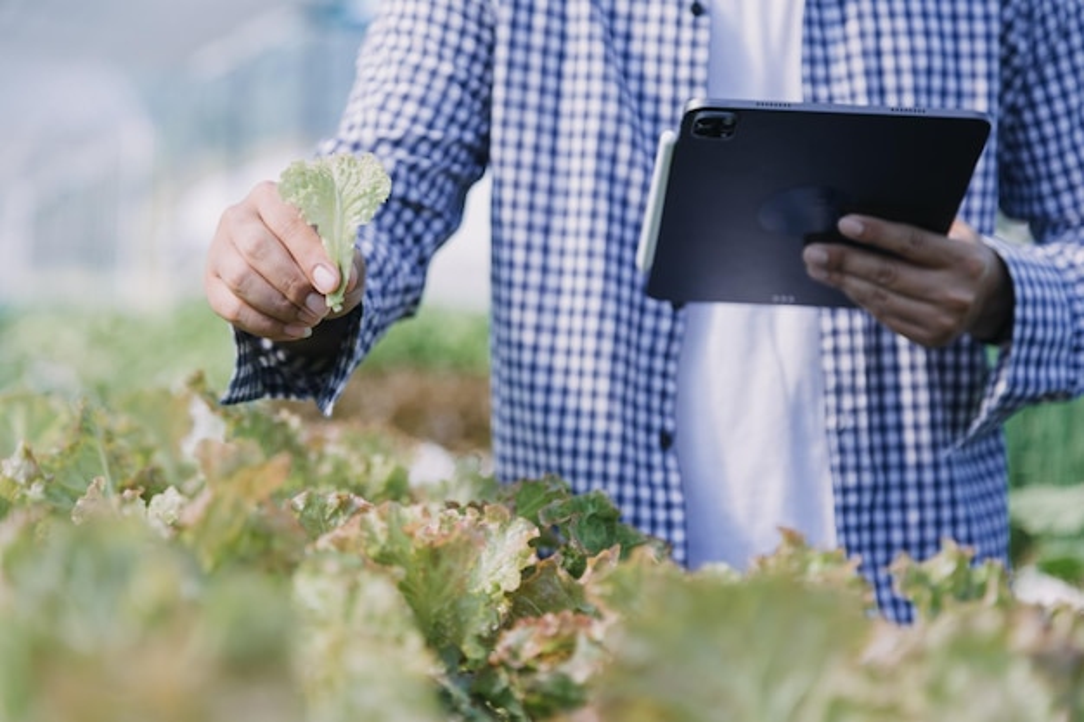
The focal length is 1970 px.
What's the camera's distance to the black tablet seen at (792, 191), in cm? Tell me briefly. The camera sees the black tablet seen at (792, 191) at a depth of 143 cm.
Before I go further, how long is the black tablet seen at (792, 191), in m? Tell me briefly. The maximum extent of the black tablet seen at (792, 191) is roughly 0.26 m.
